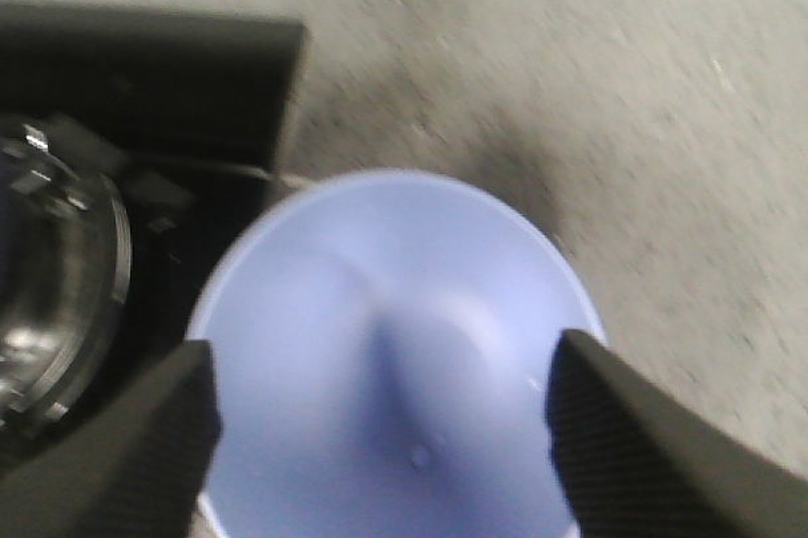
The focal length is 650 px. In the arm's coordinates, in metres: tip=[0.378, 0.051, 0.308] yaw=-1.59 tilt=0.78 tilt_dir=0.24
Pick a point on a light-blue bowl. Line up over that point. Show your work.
Light-blue bowl: at (384, 319)
Where the gripper would land: (492, 430)
Gap right in the picture ≈ -0.042 m
Gap up in the picture ≈ 0.047 m
Picture right, in the arm's axes = (cos(yaw), sin(yaw)) = (cos(-1.59), sin(-1.59)) = (-0.019, -1.000)
Picture up, in the arm's axes = (-sin(yaw), cos(yaw)) = (1.000, -0.019)
Move = gap right × picture right + gap up × picture up = -0.042 × (-0.019, -1.000) + 0.047 × (1.000, -0.019) = (0.048, 0.041) m
Target = tip + move = (0.378, 0.051) + (0.048, 0.041) = (0.426, 0.092) m
Distance to move = √(0.048² + 0.041²) = 0.063 m
Lined up to begin with (within 0.02 m)? 0.063 ≥ 0.02, so no
